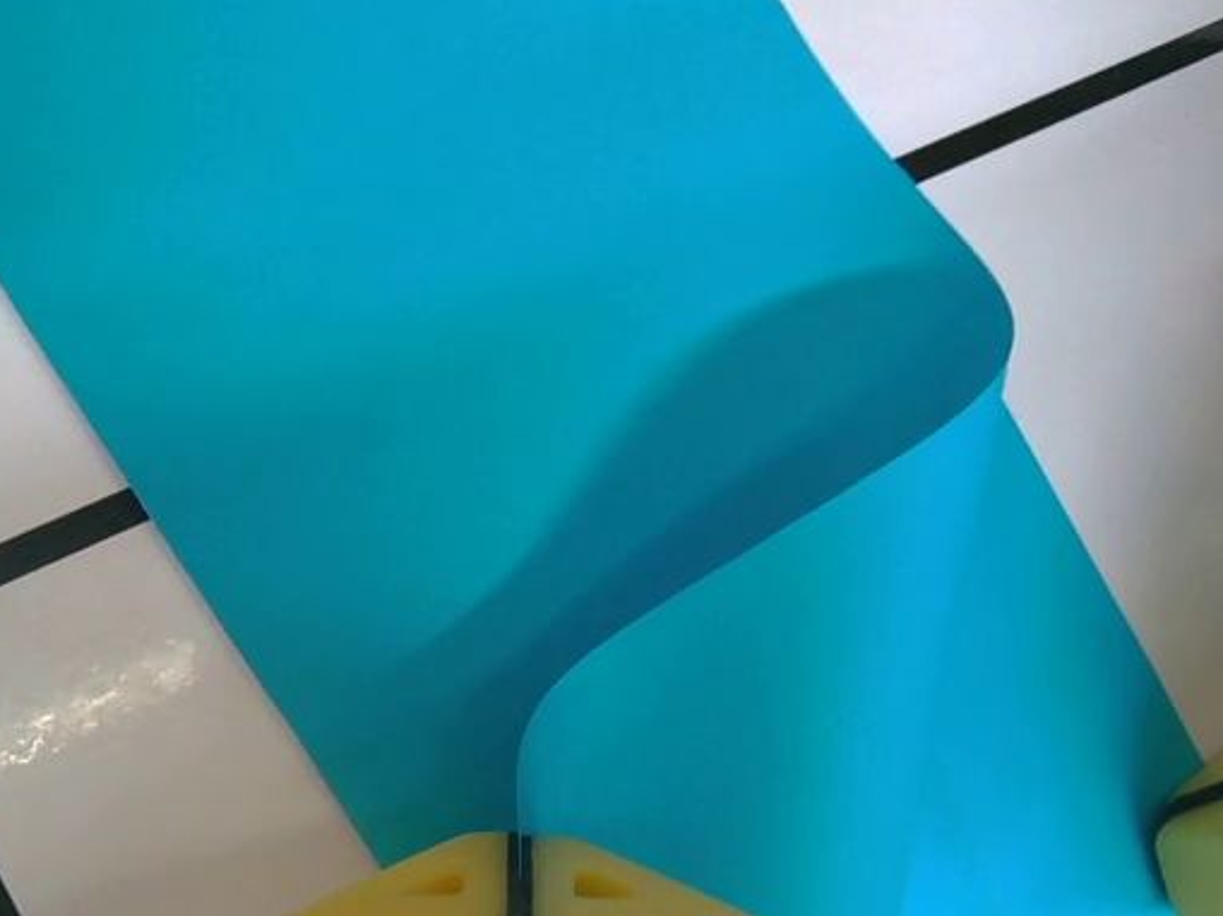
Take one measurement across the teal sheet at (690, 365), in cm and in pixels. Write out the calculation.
Real size ≈ 9.8 cm
Edges: (251, 657), (928, 208)
Size in pixels = sqrt((928 - 251)^2 + (657 - 208)^2) = 812 px
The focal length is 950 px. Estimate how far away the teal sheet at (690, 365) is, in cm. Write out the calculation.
Depth = focal length * real size / size in pixels = 950 * 9.8 / 812 = 11.5 cm
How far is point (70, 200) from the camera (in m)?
0.098
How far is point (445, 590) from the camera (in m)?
0.105
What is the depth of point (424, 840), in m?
0.104
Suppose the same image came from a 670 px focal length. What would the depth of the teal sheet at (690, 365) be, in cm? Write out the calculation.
Depth = focal length * real size / size in pixels = 670 * 9.8 / 812 = 8.1 cm
